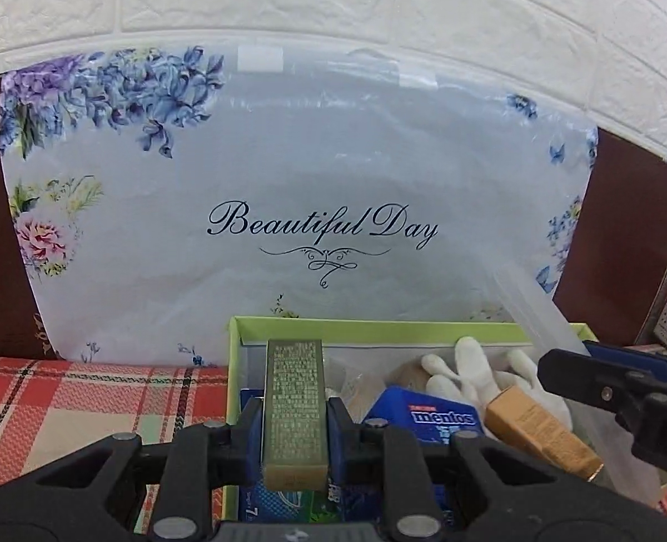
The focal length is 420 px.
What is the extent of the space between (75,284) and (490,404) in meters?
0.306

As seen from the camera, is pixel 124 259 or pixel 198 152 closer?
pixel 198 152

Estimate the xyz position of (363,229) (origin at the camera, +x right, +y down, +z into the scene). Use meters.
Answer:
(0.022, -0.031, 0.302)

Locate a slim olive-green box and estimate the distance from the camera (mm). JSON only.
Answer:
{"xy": [294, 409], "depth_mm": 129}

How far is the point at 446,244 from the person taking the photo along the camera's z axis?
32.1 cm

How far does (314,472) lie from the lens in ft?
0.368

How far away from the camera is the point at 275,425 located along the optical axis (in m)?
0.124

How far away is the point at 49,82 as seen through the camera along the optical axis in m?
0.208

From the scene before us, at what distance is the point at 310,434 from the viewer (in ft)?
0.397

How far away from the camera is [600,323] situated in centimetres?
41.0

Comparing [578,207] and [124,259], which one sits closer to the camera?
[124,259]

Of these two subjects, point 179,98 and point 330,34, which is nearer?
point 179,98

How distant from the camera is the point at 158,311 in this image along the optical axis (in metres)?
0.305

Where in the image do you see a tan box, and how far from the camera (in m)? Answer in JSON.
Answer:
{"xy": [541, 434], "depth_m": 0.196}

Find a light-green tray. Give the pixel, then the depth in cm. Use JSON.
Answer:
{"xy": [358, 327], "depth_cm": 25.8}

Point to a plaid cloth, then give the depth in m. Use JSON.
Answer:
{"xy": [52, 414], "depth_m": 0.248}

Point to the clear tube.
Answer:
(530,314)

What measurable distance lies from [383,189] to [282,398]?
0.640ft

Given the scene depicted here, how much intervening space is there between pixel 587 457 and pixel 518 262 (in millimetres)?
201

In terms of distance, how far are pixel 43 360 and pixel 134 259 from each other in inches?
5.85

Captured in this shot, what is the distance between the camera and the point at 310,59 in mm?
243

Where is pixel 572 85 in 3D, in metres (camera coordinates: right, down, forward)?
(0.215, -0.168, 0.296)
